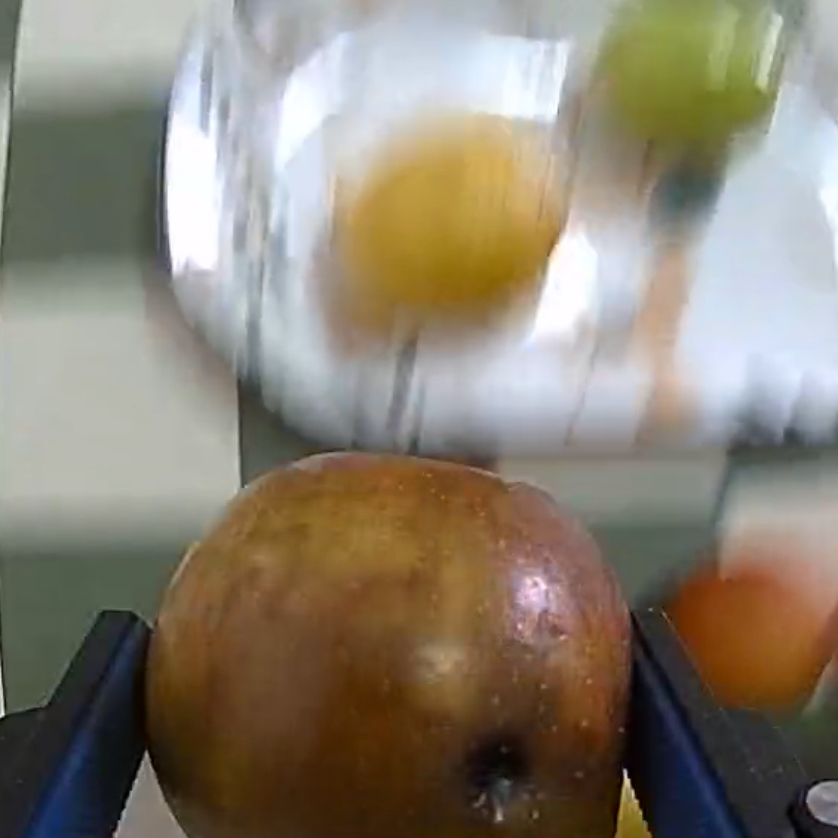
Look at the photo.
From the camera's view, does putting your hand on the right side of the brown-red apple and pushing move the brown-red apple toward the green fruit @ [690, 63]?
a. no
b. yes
a
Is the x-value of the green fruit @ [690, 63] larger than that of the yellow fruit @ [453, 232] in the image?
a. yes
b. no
a
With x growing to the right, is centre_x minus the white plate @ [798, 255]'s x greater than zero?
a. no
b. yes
a
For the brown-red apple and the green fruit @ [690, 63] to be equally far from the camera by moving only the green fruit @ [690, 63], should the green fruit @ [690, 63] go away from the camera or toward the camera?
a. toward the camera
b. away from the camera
a
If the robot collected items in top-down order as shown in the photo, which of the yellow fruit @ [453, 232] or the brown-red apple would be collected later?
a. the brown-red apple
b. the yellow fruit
a
